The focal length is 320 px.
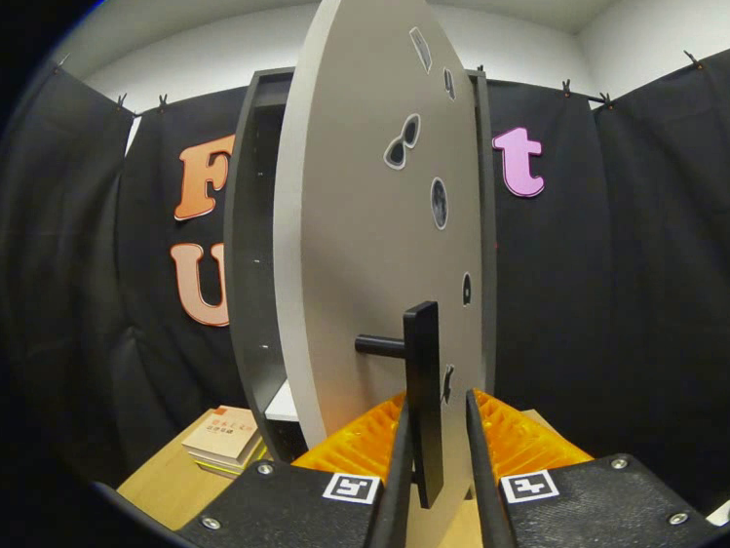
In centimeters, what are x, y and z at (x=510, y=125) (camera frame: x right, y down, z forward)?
(47.6, -59.8, 91.0)

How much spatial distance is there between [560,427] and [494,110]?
1421 millimetres

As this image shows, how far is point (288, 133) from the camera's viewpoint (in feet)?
0.40

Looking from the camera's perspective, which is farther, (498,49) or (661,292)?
(498,49)

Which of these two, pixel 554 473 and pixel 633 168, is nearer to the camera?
pixel 554 473

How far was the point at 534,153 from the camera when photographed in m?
0.91

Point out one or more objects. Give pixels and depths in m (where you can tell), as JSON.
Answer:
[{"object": "door", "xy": [372, 218]}, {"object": "table", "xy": [163, 487]}, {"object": "cabinet", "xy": [248, 267], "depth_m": 0.458}]

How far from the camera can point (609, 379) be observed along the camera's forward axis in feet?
3.00

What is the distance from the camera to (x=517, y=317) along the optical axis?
948 mm

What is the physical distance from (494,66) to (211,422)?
1.76 m

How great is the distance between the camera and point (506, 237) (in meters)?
0.93

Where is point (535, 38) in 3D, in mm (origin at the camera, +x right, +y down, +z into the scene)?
(721, -1316, 957)

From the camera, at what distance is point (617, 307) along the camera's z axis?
2.970ft

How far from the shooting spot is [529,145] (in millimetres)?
905

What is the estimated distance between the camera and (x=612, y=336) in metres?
0.92

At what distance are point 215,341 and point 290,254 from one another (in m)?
0.96

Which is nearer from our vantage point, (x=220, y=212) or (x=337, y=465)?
(x=337, y=465)

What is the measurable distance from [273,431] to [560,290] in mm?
971
